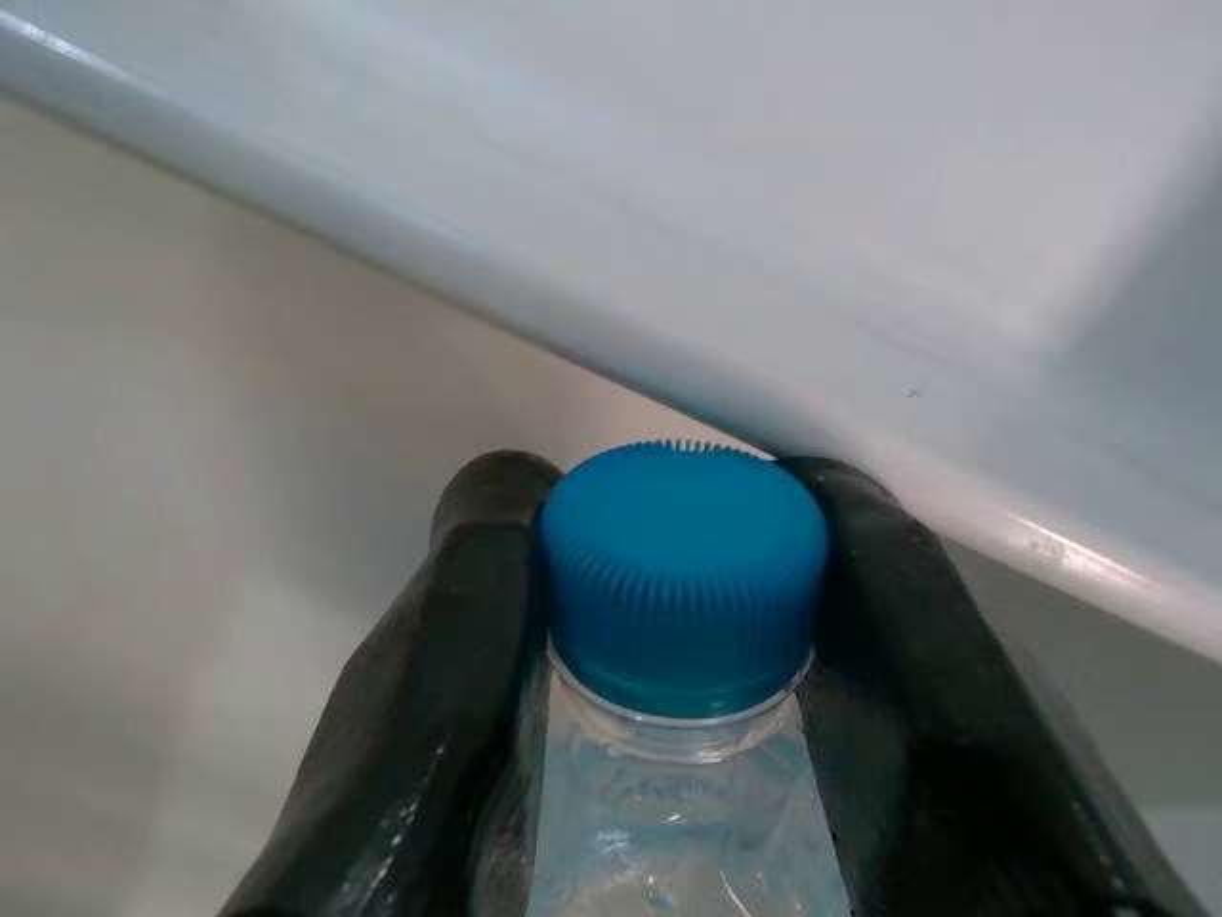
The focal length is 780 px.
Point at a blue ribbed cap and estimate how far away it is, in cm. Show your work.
Pixel: (684, 553)
Edge pixels: (683, 446), (683, 717)
Size in the image = 717 − 446 = 271 px
Real size ≈ 2.8 cm
Depth = focal length × real size / size in the image = 780 × 2.8 / 271 = 8.1 cm
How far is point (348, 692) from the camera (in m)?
0.064
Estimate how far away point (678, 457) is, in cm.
8.3
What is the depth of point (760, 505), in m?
0.079
